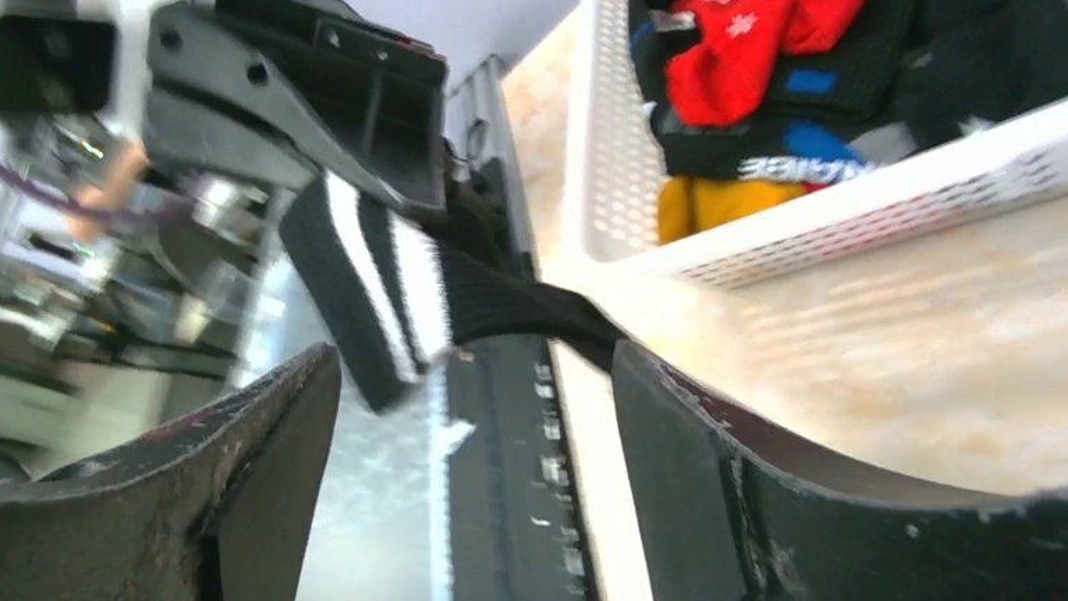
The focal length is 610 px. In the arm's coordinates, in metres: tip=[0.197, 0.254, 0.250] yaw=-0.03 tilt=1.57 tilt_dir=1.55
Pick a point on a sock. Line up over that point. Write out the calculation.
Sock: at (411, 299)
Spot straight below the gripper: (837, 551)
Gap right in the picture ≈ -0.015 m
Gap up in the picture ≈ 0.019 m
Picture right, in the arm's axes = (cos(yaw), sin(yaw)) = (cos(-0.03), sin(-0.03)) = (1.000, -0.030)
Picture up, in the arm's axes = (-sin(yaw), cos(yaw)) = (0.030, 1.000)
Move = gap right × picture right + gap up × picture up = -0.015 × (1.000, -0.030) + 0.019 × (0.030, 1.000) = (-0.014, 0.019) m
Goal = tip + move = (0.197, 0.254) + (-0.014, 0.019) = (0.183, 0.273) m
Length of the move = √((-0.014)² + 0.019²) = 0.024 m
Lined up before moving (within 0.02 m)? 0.024 ≥ 0.02, so no
